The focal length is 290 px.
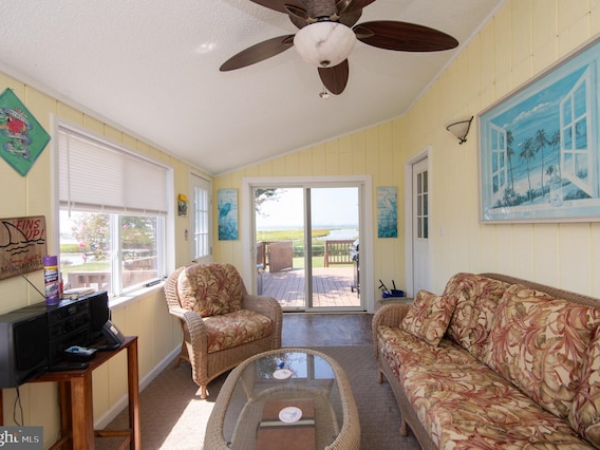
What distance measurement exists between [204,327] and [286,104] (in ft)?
6.84

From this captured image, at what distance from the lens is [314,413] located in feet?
4.65

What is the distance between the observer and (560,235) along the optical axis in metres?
1.46

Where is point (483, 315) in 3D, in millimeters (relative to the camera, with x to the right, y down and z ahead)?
(1104, 544, 1691)

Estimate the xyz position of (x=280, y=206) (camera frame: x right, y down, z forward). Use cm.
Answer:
(-29, -28, 439)

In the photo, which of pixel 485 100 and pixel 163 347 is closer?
pixel 485 100

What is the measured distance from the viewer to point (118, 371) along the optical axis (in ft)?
6.96

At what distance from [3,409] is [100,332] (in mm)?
444

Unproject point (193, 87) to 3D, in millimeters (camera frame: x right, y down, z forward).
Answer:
(-732, -954, 2011)

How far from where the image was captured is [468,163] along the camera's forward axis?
2.29 metres

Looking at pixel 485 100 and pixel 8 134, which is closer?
pixel 8 134

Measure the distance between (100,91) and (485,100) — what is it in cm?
258

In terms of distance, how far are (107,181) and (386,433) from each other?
8.49 feet

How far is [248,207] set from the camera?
432 centimetres

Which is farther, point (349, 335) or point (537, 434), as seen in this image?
point (349, 335)

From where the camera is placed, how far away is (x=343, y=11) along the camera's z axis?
1.19 metres

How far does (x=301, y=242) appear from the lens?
442 centimetres

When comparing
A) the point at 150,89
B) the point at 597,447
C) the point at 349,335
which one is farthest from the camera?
the point at 349,335

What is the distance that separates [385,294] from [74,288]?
3.31 meters

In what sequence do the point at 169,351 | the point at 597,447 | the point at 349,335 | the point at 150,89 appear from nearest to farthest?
the point at 597,447
the point at 150,89
the point at 169,351
the point at 349,335

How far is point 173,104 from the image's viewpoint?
7.03ft

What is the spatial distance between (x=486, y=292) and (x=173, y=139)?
284 cm

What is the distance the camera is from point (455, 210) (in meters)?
2.52
